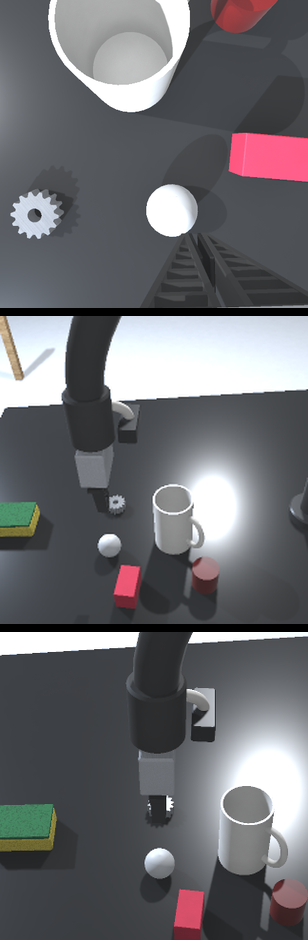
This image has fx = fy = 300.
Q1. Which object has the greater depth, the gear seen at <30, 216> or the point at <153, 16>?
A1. The gear seen at <30, 216>.

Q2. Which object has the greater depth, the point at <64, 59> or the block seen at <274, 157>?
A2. The block seen at <274, 157>.

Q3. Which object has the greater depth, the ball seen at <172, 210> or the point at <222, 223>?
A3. The point at <222, 223>.

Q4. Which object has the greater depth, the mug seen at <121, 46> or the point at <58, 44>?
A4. The mug seen at <121, 46>.

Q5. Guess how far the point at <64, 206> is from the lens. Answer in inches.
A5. 10.7 in.

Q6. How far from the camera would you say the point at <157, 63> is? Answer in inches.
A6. 10.4 in.

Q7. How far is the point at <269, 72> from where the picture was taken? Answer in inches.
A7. 10.6 in.

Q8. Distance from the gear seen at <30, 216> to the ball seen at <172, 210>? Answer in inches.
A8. 4.9 in.

